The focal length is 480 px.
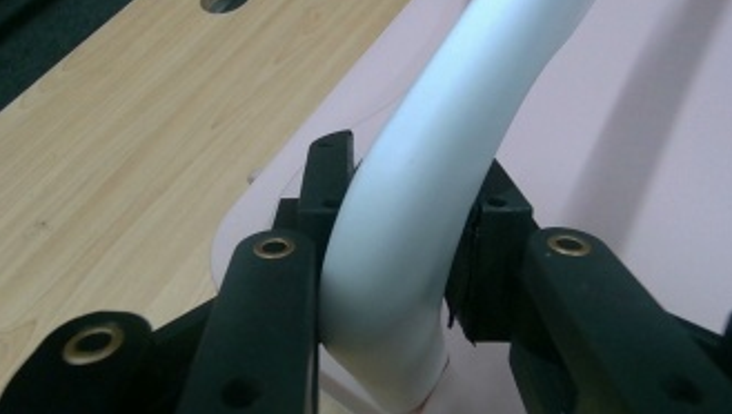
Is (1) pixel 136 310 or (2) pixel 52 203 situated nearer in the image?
(1) pixel 136 310

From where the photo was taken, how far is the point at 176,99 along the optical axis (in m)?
0.38

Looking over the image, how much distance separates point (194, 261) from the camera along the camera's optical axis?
1.022 feet

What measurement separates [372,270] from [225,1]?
1.412 feet

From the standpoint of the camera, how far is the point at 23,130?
384 mm

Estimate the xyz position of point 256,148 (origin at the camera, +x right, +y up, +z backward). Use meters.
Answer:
(-0.080, 0.044, -0.351)

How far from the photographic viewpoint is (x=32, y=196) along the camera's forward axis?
35.0 centimetres

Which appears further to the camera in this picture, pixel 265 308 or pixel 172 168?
pixel 172 168

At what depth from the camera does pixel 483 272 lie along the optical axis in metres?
0.09

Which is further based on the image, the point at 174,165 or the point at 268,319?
the point at 174,165

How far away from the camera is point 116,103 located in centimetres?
38.8

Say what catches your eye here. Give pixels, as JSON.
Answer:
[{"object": "pink lid", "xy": [693, 107]}]

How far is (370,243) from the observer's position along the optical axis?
0.08 meters

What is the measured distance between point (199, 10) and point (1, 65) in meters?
1.41

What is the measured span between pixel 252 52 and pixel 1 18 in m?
1.67

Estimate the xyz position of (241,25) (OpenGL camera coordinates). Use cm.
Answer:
(-11.0, 16.1, -41.7)

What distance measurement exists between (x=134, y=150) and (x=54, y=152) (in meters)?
0.07

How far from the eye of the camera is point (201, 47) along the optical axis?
0.41 meters
